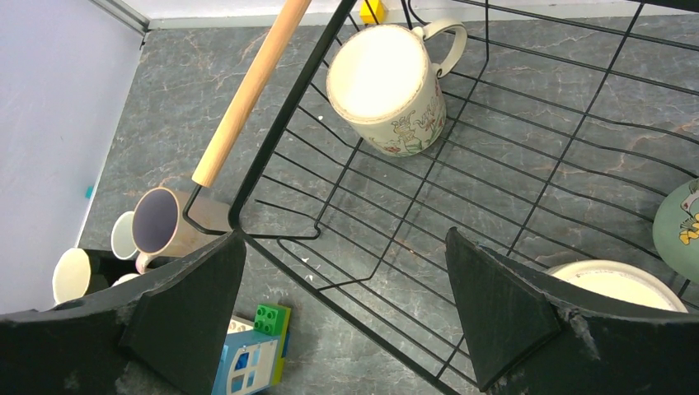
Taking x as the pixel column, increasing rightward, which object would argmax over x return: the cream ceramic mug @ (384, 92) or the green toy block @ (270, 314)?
the cream ceramic mug

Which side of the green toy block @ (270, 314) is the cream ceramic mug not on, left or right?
left

